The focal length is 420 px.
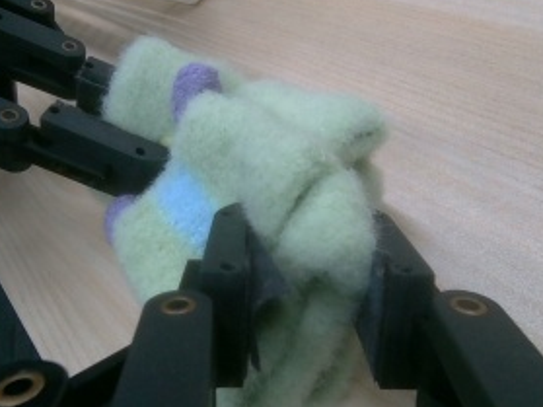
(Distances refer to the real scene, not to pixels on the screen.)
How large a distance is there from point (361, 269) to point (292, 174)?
0.023m

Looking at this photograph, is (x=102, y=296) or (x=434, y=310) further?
(x=102, y=296)

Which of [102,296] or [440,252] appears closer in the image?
[440,252]

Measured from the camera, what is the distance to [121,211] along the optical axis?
12.7cm

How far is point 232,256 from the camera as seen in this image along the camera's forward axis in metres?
0.074

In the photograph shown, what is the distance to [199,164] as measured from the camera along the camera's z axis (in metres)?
0.100

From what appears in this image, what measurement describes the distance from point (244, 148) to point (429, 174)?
6.7cm

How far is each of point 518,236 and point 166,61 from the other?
0.112 metres

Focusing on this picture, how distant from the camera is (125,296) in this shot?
15.7cm

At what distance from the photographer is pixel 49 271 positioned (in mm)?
179

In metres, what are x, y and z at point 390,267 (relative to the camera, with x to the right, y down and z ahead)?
(0.021, 0.011, 0.075)

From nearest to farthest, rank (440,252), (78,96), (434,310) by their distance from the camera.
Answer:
(434,310), (440,252), (78,96)

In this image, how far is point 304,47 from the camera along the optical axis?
0.173 metres

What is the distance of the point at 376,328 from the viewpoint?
77mm

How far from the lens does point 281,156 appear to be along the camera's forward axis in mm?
84

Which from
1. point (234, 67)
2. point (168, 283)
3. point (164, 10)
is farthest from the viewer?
point (164, 10)

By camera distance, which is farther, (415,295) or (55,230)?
(55,230)

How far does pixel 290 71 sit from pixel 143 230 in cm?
9.8

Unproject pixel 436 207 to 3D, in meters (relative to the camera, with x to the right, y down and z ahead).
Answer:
(0.048, 0.001, 0.125)

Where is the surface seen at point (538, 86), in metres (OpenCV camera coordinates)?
(0.079, -0.035, 0.128)

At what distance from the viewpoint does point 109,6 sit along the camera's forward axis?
0.821 feet
